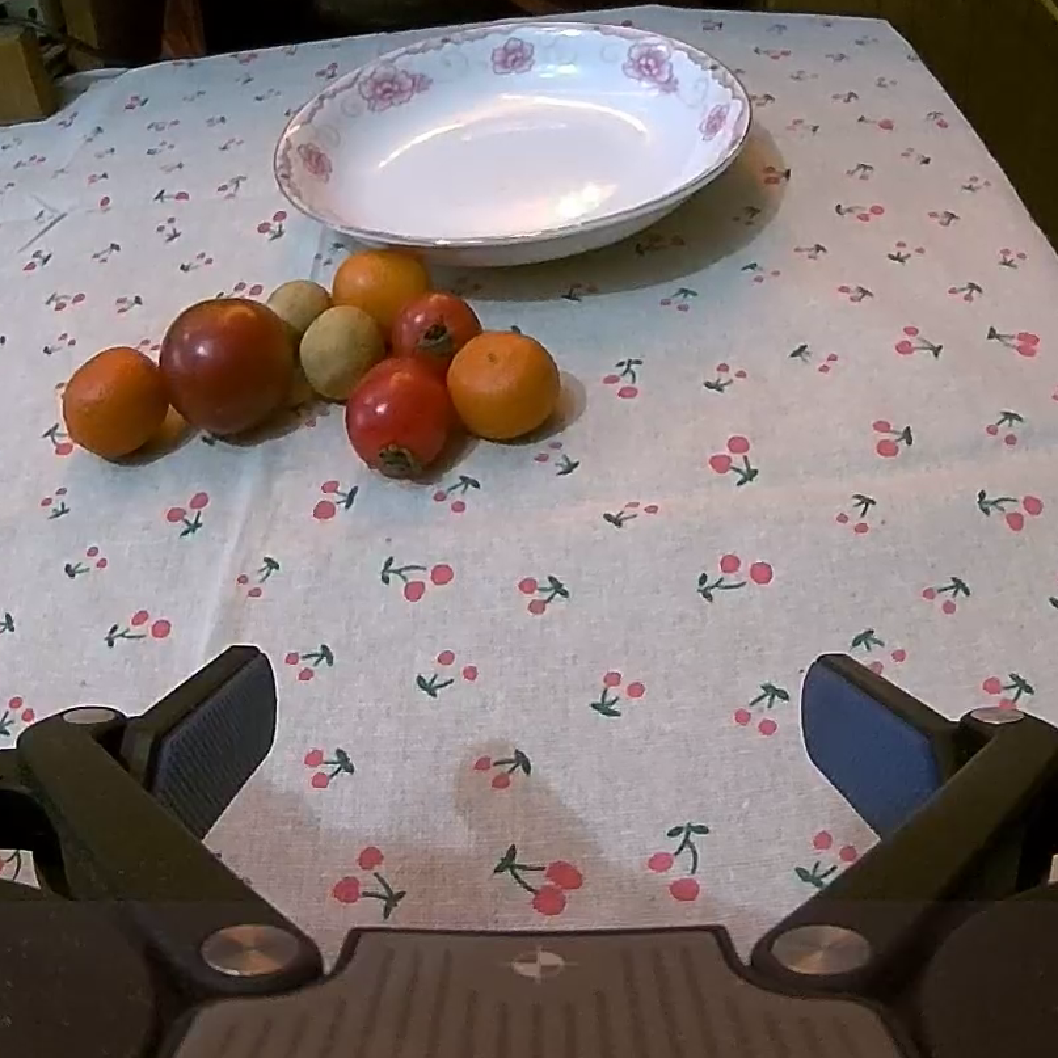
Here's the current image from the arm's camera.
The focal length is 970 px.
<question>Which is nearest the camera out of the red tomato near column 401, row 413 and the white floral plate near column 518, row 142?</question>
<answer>red tomato</answer>
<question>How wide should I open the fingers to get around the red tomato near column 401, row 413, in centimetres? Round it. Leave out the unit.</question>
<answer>3</answer>
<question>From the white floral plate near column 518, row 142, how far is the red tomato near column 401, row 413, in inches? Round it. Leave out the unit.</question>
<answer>7</answer>
